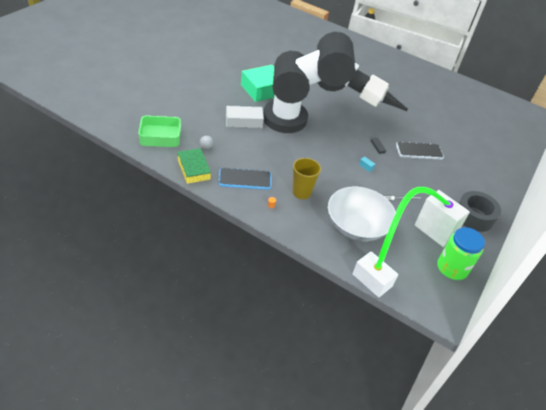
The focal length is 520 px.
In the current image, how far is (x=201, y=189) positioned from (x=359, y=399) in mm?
913

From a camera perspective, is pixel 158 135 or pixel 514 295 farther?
pixel 514 295

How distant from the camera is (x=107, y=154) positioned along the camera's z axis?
8.013 ft

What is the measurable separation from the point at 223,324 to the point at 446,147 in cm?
99.1

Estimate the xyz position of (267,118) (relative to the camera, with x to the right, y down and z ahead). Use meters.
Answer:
(-0.017, -0.271, 1.617)

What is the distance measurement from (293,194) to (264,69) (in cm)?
55.2

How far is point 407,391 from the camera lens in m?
1.781

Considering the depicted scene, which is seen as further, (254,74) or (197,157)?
(254,74)

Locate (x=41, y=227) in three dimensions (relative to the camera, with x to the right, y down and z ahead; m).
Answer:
(-0.941, 0.092, 2.098)

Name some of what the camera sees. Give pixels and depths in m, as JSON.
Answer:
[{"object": "tray", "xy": [159, 131], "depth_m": 1.560}, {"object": "block", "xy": [244, 117], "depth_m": 1.595}, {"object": "box", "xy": [258, 83], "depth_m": 1.702}]

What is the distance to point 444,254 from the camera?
127.7cm

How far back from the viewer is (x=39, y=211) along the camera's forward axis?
7.073 ft

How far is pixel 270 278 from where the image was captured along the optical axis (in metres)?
2.050

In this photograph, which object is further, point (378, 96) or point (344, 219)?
point (378, 96)

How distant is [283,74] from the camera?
1.485 metres

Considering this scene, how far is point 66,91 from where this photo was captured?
5.409ft

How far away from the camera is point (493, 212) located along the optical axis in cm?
142.0

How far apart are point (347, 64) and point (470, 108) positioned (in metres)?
0.629
